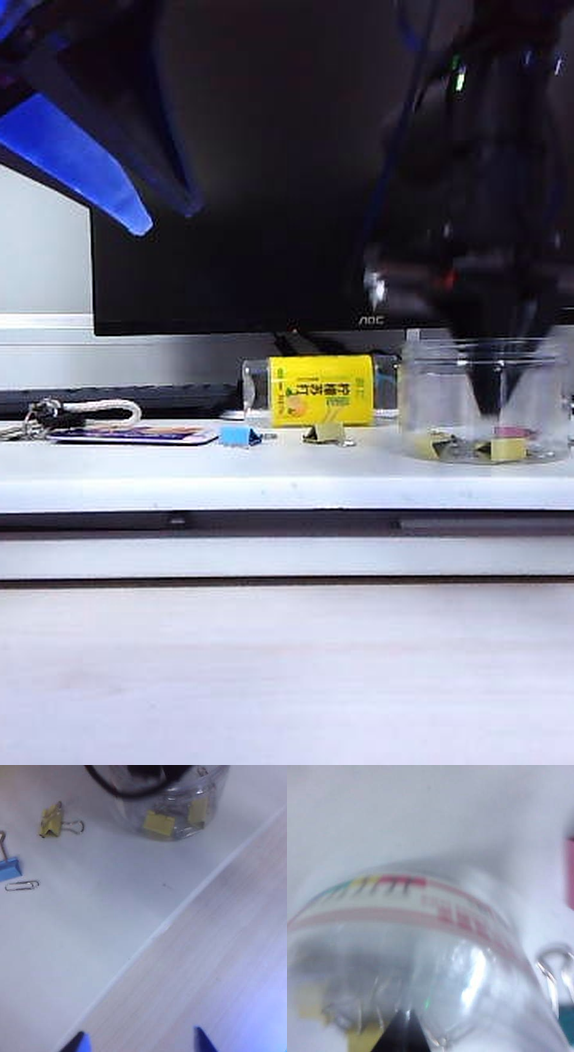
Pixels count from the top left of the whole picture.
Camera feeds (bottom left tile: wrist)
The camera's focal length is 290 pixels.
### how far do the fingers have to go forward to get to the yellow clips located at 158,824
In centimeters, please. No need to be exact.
21 centimeters

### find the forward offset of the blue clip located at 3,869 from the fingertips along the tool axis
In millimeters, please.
167 millimeters

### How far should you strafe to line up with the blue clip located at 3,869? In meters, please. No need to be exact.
Left by 0.13 meters

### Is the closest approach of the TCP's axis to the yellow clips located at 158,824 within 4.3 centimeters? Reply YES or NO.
YES

